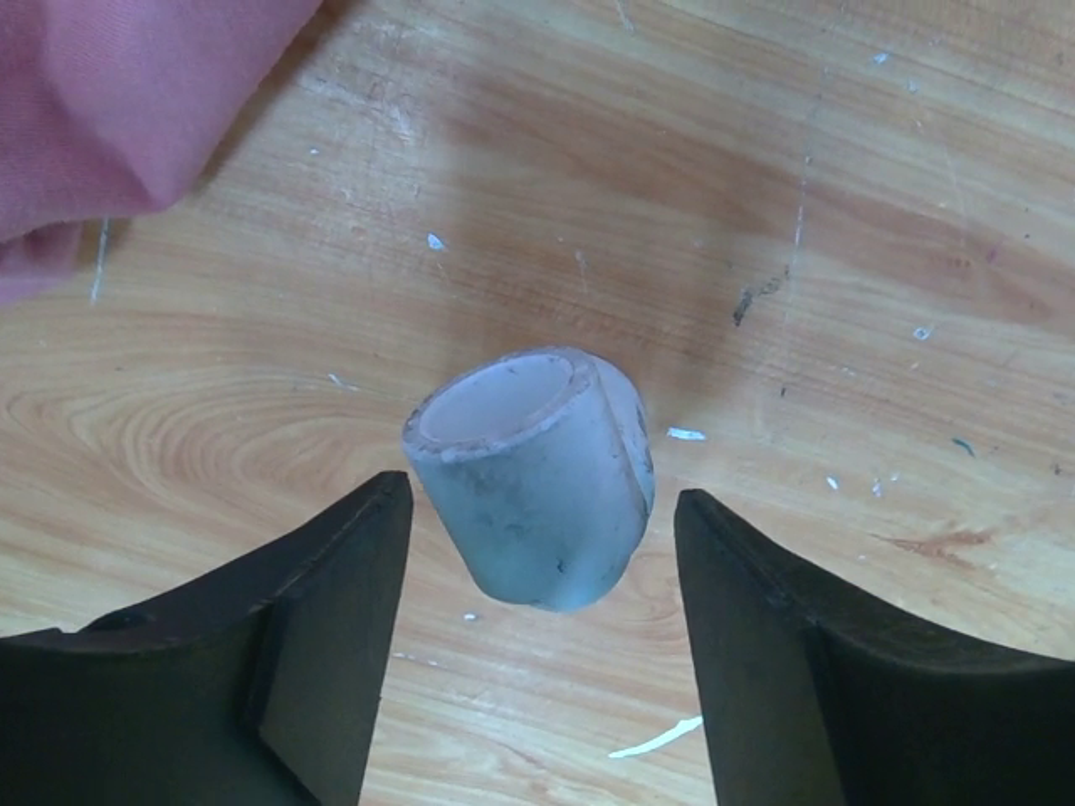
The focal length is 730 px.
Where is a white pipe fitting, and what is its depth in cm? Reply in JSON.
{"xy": [531, 479], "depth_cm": 11.3}
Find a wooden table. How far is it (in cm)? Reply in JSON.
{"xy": [912, 202], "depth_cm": 14.0}
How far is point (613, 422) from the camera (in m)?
0.121
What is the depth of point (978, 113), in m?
0.132
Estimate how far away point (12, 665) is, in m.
0.043
